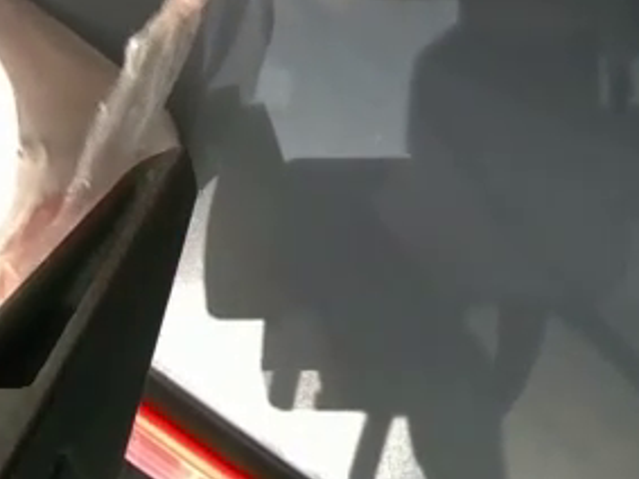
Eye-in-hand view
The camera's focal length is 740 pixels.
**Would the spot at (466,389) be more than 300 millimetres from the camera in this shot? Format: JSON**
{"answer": false}

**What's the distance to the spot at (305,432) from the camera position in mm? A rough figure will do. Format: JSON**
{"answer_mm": 169}

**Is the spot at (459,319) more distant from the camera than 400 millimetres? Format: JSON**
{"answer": false}

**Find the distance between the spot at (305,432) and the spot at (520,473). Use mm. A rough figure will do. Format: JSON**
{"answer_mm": 48}

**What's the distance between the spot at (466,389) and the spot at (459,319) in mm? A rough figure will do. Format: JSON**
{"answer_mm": 16}

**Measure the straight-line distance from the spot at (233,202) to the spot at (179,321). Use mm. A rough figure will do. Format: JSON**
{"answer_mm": 29}

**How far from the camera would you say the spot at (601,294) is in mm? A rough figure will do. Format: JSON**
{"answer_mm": 159}

